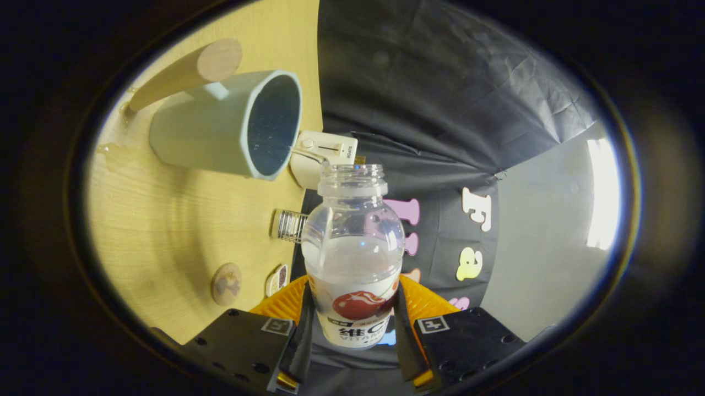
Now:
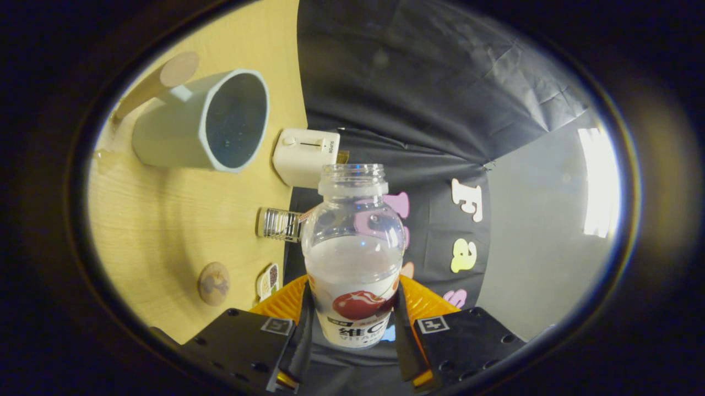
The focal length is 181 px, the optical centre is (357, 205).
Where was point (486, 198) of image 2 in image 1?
[495, 207]
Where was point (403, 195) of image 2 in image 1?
[414, 202]
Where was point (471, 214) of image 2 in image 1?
[480, 223]
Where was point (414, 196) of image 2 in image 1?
[425, 203]
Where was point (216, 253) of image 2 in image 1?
[230, 254]
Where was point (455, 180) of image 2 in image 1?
[466, 189]
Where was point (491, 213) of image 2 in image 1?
[499, 223]
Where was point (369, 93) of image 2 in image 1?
[386, 98]
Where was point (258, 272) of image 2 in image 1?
[268, 273]
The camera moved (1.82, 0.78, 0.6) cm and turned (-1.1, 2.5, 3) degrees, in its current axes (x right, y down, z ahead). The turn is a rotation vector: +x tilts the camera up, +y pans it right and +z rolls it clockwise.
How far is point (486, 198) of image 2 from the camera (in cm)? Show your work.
In image 1: (495, 207)
Lens distortion: too large to triangulate
Depth ≈ 113.6 cm
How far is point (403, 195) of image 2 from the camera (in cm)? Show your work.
In image 1: (414, 202)
Lens distortion: small
Corrected for the turn = (414, 202) rotated by (1.1, -2.5, -3) degrees = (405, 196)
Parallax in x = 405 - 403 = 2 px, too small to triangulate
Depth ≈ 94.7 cm
